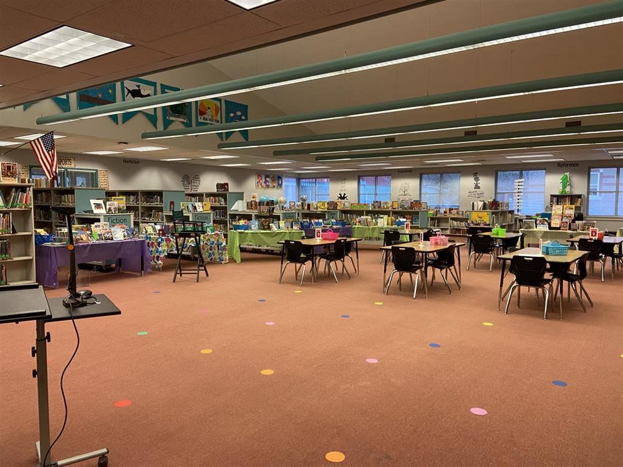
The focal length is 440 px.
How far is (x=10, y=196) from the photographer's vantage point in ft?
24.6

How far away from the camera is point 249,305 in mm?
6617

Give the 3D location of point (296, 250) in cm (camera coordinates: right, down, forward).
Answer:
(-28, 33, 836)

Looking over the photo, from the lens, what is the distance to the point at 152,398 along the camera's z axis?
3.53 m

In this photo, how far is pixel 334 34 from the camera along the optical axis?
10594 millimetres

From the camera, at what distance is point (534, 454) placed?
9.14ft

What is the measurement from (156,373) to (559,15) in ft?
16.4

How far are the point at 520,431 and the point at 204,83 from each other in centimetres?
1234

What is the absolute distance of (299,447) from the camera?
9.33ft

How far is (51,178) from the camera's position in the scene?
923cm

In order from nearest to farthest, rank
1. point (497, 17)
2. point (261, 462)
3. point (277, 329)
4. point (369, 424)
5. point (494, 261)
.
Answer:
point (261, 462) → point (369, 424) → point (277, 329) → point (497, 17) → point (494, 261)

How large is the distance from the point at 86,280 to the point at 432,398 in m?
3.59

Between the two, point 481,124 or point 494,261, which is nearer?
point 481,124

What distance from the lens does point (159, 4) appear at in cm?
314

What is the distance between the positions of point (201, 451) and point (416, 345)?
2.75 meters

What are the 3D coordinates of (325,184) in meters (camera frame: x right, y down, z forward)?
(0.79, -2.69, 24.45)

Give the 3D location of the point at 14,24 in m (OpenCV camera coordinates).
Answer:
(-2.37, -1.67, 3.52)

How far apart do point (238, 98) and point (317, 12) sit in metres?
11.2

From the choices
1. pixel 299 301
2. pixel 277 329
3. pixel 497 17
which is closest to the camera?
pixel 277 329

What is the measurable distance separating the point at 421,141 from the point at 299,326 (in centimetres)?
809

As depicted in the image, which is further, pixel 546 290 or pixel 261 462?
pixel 546 290

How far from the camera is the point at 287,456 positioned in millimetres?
2746

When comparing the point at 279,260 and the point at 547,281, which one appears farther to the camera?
the point at 279,260
